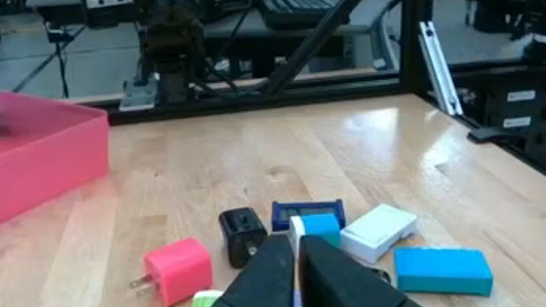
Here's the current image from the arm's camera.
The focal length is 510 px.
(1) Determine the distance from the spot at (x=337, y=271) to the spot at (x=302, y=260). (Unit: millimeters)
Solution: 11 millimeters.
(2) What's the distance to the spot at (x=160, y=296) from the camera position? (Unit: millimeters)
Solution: 364 millimeters.
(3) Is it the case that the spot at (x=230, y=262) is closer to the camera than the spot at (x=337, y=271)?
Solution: No.
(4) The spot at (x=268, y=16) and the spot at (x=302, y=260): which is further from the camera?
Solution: The spot at (x=268, y=16).
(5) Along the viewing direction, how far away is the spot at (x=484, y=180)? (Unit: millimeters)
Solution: 506 millimeters.
